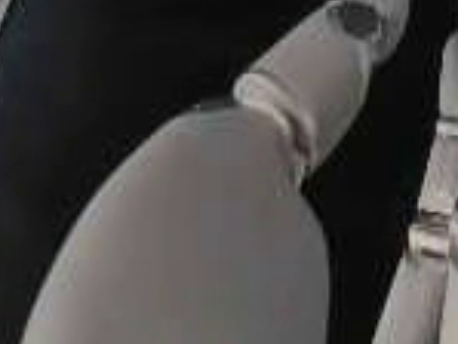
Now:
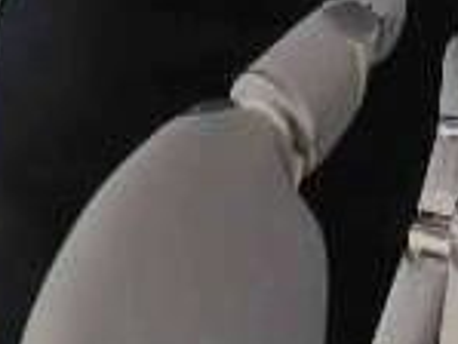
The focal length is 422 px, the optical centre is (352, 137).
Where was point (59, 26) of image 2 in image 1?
[68, 30]
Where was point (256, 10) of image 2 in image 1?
[265, 19]
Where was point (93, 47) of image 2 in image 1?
[101, 52]
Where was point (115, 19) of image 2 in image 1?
[123, 25]
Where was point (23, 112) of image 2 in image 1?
[30, 115]
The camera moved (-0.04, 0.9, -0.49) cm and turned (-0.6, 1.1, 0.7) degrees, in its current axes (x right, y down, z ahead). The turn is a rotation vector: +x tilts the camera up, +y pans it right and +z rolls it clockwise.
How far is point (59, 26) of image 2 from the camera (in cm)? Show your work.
In image 1: (68, 30)
Lens distortion: too large to triangulate
Depth by eye ≈ 108.7 cm
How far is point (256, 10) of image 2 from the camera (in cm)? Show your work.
In image 1: (265, 19)
Lens distortion: too large to triangulate
Depth by eye ≈ 84.5 cm
